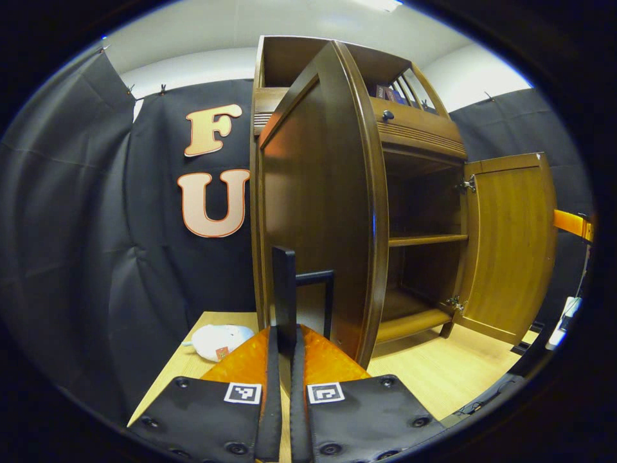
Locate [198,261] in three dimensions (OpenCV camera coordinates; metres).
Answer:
(-0.429, 0.135, 0.720)

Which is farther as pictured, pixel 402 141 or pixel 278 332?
pixel 402 141

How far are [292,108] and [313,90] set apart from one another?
5.6 cm

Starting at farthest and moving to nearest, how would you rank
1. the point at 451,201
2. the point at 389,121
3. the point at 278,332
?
the point at 451,201 → the point at 389,121 → the point at 278,332

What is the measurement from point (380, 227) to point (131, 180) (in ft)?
3.11

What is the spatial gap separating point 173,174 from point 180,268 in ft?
1.46

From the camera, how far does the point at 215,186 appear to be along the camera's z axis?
0.72m

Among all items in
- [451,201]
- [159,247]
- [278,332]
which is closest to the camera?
[278,332]

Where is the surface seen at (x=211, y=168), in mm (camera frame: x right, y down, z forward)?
(-382, -294, 726)

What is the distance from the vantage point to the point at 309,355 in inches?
3.72

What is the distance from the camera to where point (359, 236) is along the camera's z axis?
0.14m

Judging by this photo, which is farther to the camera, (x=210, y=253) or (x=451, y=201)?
(x=210, y=253)

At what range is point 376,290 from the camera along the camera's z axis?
12.6 cm

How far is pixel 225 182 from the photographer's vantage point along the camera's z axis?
2.405 ft

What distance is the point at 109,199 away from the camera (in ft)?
1.72

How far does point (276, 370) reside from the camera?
0.08 metres

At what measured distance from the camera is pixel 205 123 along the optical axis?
2.325 feet

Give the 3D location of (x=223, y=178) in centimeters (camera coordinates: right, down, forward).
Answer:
(-32.7, -23.7, 72.6)

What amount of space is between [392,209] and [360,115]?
2.039 ft

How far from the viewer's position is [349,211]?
144 millimetres

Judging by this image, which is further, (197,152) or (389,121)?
(197,152)

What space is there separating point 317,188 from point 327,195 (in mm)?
19

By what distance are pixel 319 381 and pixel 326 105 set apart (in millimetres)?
219
